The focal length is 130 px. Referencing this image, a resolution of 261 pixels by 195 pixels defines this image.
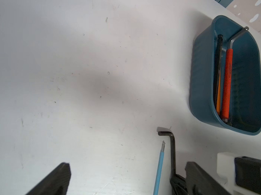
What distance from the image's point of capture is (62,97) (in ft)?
0.685

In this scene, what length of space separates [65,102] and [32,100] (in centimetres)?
4.7

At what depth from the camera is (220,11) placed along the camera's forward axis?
416mm

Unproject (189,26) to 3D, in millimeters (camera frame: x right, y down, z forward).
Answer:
(163, -185, 349)

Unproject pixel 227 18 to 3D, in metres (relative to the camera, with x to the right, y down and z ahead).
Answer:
(0.232, -0.178, 0.303)

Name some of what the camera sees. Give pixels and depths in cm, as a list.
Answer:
- orange-red sleeve (227, 84): 31.4 cm

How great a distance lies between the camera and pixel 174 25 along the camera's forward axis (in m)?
0.329

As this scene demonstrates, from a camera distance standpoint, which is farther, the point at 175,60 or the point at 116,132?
the point at 175,60

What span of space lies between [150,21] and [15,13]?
26.3 centimetres

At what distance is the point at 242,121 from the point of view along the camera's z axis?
30.5cm

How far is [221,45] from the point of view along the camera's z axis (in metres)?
0.334

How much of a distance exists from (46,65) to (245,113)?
0.438 m

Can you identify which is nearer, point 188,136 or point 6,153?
point 6,153

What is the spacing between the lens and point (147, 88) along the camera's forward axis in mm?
269

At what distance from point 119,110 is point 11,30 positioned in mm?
217

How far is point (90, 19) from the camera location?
250mm

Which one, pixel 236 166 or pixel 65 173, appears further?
pixel 236 166

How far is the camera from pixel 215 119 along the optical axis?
0.794ft
